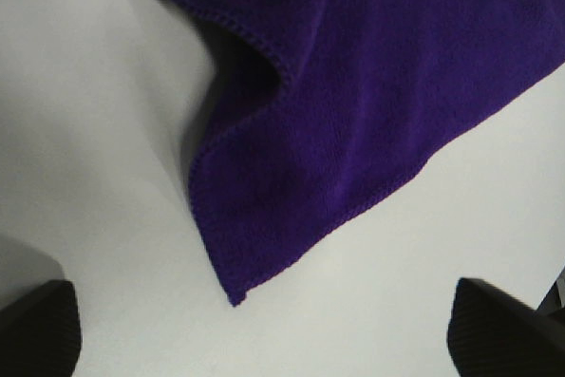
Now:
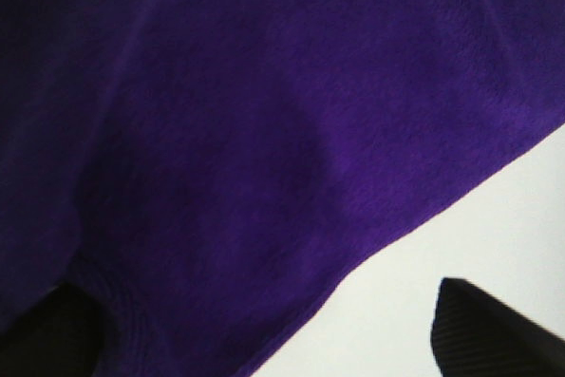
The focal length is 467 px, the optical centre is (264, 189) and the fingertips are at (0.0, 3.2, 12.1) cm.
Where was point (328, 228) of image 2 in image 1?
[422, 111]
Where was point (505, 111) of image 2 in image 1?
[539, 33]
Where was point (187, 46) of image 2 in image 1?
out of view
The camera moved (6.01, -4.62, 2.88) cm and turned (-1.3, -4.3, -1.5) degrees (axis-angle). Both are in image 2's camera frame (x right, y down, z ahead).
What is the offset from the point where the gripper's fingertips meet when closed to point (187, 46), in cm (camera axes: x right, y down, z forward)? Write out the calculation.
Same point in image 1: out of view, so can't triangulate
Depth by eye: about 11.9 cm
Right of the camera = (x - centre x) * depth / focal length = (187 - 264) * 11.9 / 467 = -2.0 cm
Down from the camera = (y - centre y) * depth / focal length = (46 - 189) * 11.9 / 467 = -3.6 cm
From the fingertips = (right, down, depth) - fingertips = (-2.0, -3.6, 11.9) - (0.0, 3.2, 12.1) = (-2.0, -6.8, -0.2) cm
Between the fingers? no
